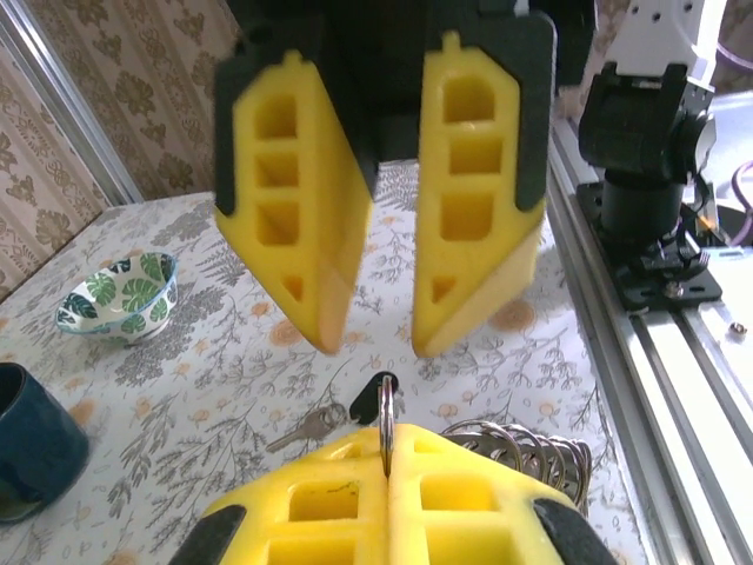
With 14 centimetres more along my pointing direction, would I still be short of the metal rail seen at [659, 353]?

Yes

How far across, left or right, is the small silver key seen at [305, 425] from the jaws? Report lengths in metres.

Left 0.059 metres

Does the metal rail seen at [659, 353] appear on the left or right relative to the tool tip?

Right

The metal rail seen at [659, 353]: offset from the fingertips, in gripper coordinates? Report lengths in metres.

Right 0.197 metres / down 0.116 metres / forward 0.203 metres

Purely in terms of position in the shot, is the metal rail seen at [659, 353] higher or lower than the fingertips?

Higher

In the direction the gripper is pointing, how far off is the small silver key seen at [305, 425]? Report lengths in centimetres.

19.3 centimetres

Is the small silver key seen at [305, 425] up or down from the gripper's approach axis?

Down

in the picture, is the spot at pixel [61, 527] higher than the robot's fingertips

No

